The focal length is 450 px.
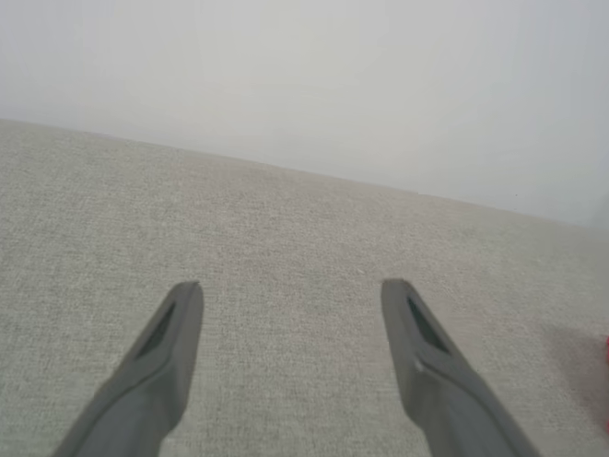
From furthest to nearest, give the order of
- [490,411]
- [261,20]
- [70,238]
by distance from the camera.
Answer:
[261,20], [70,238], [490,411]

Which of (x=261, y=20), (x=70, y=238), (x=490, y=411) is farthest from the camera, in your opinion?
(x=261, y=20)

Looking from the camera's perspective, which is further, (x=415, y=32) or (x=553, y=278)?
(x=415, y=32)

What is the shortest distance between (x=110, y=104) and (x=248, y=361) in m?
0.454

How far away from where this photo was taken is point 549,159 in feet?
2.288

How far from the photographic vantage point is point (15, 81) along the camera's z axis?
0.517 m

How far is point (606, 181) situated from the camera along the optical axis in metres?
0.744

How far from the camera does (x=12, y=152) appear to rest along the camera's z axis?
13.16 inches

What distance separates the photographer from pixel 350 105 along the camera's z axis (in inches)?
23.78

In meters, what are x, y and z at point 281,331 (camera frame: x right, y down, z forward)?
(-0.012, 0.054, 0.237)

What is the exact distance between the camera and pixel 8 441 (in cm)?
16.0

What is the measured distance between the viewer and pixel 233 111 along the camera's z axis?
58.4 centimetres

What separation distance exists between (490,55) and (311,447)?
22.44 inches

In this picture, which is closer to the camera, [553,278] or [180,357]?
[180,357]

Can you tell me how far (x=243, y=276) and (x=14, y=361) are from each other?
0.123 metres

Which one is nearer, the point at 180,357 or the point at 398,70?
the point at 180,357

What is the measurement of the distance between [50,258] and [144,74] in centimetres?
36.3

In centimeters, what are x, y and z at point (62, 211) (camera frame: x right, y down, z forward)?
(-15.5, -1.1, 28.5)

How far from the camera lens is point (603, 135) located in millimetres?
693

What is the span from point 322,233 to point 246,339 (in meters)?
0.125

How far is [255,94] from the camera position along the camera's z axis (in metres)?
0.577

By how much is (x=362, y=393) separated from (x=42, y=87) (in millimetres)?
522

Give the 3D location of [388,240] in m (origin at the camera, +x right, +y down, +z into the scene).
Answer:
(0.065, 0.008, 0.346)
